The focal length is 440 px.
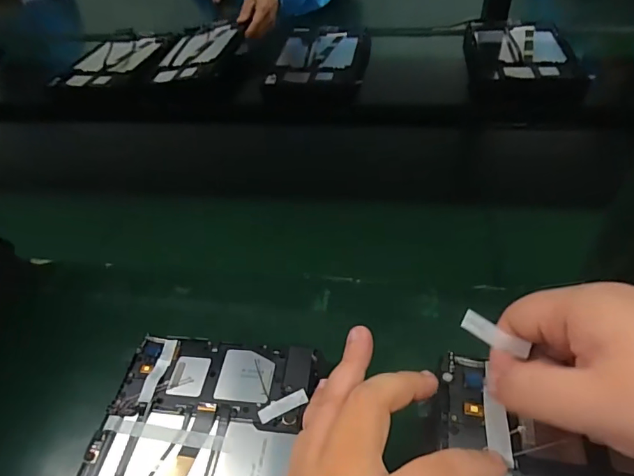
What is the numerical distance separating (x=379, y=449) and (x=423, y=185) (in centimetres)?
77.7

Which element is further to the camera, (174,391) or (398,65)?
(398,65)

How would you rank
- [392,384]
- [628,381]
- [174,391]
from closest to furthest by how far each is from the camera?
[628,381], [392,384], [174,391]

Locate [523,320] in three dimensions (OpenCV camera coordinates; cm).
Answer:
(9.7, 3.9, 20.6)

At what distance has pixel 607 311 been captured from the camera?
0.17 meters

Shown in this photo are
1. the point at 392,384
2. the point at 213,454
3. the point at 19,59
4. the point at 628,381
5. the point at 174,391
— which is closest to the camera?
the point at 628,381

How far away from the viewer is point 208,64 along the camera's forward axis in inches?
29.37

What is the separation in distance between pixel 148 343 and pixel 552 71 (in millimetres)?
675

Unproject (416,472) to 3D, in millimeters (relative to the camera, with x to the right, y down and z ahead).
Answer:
(40, 93, 176)

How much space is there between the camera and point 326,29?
2.744 feet

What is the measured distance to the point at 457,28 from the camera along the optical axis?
2.828 ft

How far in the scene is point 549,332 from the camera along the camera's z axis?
7.60 inches

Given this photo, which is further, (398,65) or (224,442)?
(398,65)

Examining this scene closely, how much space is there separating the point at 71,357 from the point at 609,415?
0.59 meters

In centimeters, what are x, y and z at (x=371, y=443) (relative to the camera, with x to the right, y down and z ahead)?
(2.3, 8.6, 18.4)

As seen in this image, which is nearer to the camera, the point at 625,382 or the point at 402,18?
the point at 625,382

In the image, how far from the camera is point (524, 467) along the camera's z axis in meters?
0.20

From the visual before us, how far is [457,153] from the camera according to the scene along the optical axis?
0.89 metres

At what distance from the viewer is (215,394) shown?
1.063ft

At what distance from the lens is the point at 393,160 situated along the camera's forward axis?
0.91 metres

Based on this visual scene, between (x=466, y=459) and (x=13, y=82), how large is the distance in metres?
1.69

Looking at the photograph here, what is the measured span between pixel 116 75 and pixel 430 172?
0.62 meters

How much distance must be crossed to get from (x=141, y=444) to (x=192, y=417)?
3.6 centimetres
